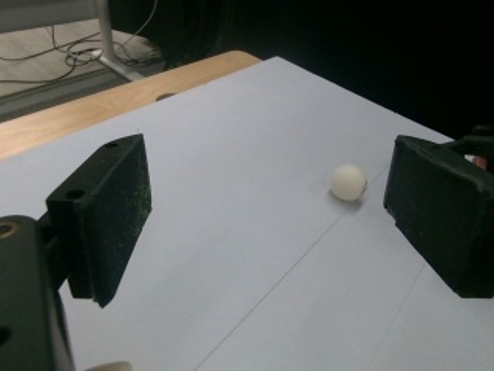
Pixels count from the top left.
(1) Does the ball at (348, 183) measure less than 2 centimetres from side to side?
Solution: no
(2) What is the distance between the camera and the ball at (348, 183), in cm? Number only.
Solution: 35.8
